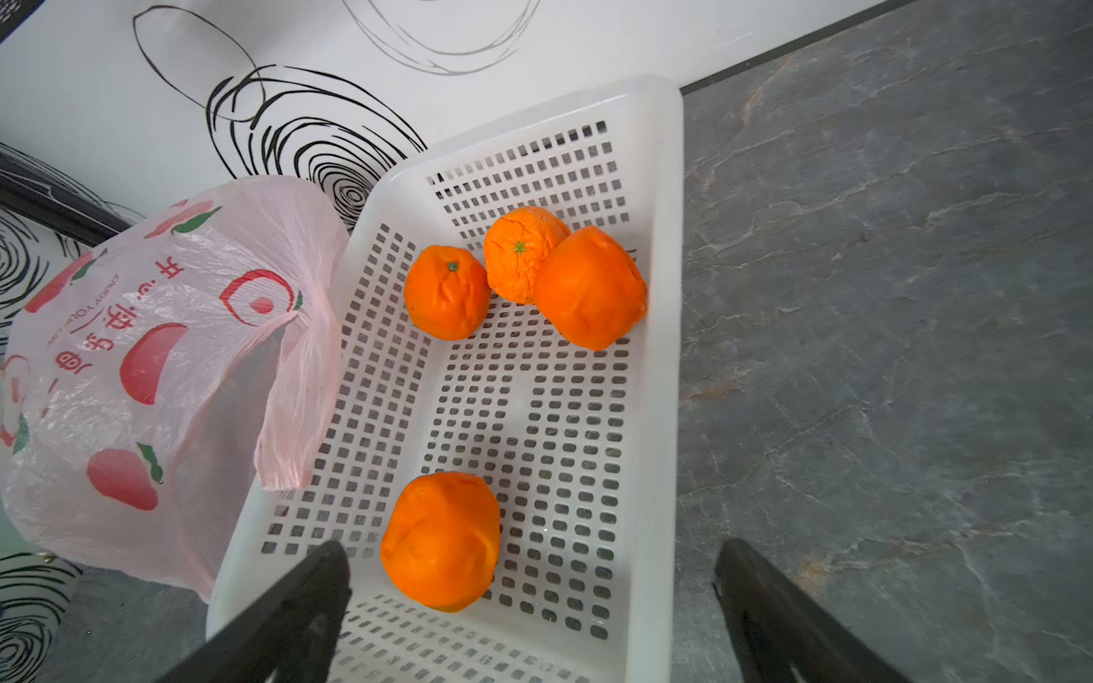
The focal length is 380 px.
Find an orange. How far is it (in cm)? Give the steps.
Pixel: (442, 539)
Endpoints: (389, 524), (498, 554)
Span in the image = √((498 − 389)² + (554 − 524)²) = 113 px
True span ≈ 7.0 cm
Distance = focal length × true span ÷ span in the image = 380 × 7.0 ÷ 113 = 23.5 cm
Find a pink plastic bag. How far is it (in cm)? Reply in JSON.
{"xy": [161, 385], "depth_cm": 29.0}
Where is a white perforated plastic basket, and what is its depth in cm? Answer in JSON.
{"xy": [529, 411], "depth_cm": 30.5}
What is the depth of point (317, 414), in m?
0.221
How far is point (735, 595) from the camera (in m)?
0.089
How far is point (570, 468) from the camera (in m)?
0.271
